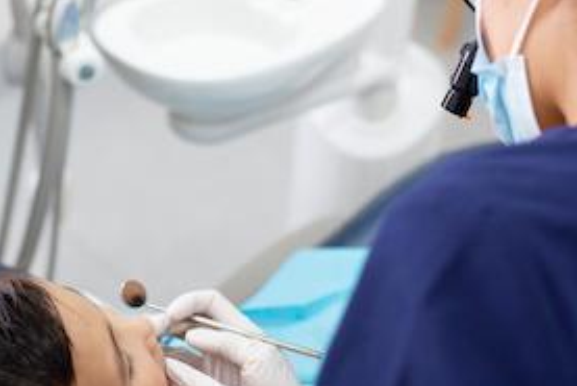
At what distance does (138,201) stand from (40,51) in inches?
42.5

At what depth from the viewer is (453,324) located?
2.13 ft

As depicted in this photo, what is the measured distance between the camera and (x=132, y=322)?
1.16 metres

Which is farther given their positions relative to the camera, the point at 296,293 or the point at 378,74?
the point at 378,74

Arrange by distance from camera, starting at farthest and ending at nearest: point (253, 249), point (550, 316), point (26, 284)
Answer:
point (253, 249), point (26, 284), point (550, 316)

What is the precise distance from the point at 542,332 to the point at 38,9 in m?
1.09

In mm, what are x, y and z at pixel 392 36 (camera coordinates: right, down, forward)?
(189, -286, 2087)

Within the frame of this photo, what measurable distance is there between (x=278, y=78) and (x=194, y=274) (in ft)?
2.61

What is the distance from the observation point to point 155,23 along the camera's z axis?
1879mm

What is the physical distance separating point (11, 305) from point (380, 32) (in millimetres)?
1193

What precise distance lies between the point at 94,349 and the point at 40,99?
0.70m

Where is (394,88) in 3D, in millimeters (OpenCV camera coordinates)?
(198, -195, 2142)

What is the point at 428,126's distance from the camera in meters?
2.18

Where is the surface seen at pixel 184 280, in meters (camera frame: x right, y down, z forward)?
(-0.22, 0.19, 2.40)

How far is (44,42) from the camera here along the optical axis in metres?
1.56

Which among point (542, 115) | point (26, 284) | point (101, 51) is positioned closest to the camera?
point (542, 115)

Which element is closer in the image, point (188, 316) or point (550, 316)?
point (550, 316)

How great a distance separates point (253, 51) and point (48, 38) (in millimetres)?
476

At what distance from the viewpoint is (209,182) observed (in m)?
2.77

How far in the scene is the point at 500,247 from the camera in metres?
0.65

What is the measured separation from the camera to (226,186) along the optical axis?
2758mm

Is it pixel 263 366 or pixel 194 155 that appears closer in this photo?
pixel 263 366

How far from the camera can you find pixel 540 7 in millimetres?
812
